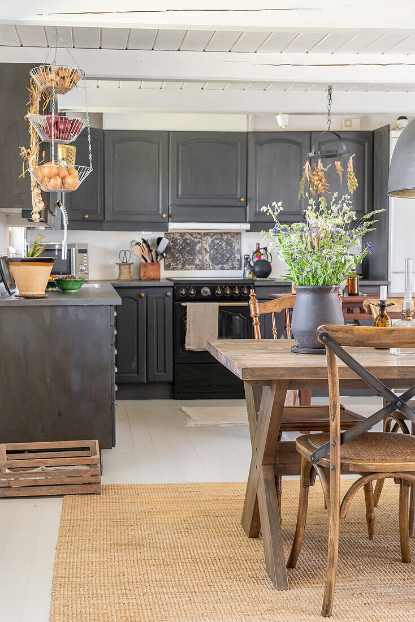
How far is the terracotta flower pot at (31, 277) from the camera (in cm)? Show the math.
Edge pixels: (7, 259), (55, 259)
Actual size ≈ 28.6 cm
Size in the image = 55 − 7 = 48 px
Focal length ≈ 630 px
Distance = focal length × actual size / size in the image = 630 × 28.6 / 48 = 375.4 cm
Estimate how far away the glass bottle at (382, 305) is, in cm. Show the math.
Edge pixels: (385, 285), (382, 327)
Actual size ≈ 16.6 cm
Size in the image = √((385 − 382)² + (327 − 285)²) = 42 px
Distance = focal length × actual size / size in the image = 630 × 16.6 / 42 = 249.0 cm
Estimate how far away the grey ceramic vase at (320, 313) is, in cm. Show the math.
Edge pixels: (318, 285), (317, 354)
Actual size ≈ 26.3 cm
Size in the image = √((318 − 317)² + (354 − 285)²) = 69 px
Distance = focal length × actual size / size in the image = 630 × 26.3 / 69 = 240.1 cm
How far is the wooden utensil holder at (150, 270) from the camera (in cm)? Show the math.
Edge pixels: (139, 271), (160, 271)
Actual size ≈ 19.7 cm
Size in the image = 160 − 139 = 21 px
Distance = focal length × actual size / size in the image = 630 × 19.7 / 21 = 591.0 cm
